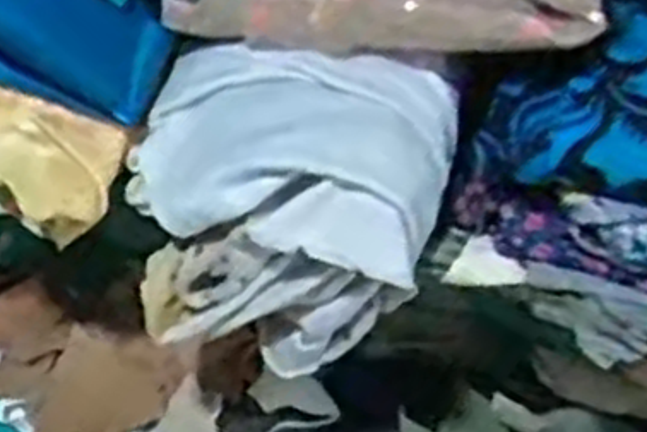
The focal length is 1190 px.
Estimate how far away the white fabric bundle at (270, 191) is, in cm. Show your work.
Edge pixels: (291, 50), (291, 379)
Actual size ≈ 19.8 cm
Size in the image = 379 - 50 = 329 px
Distance from the camera = focal length · actual size / size in the image = 1190 · 19.8 / 329 = 71.6 cm
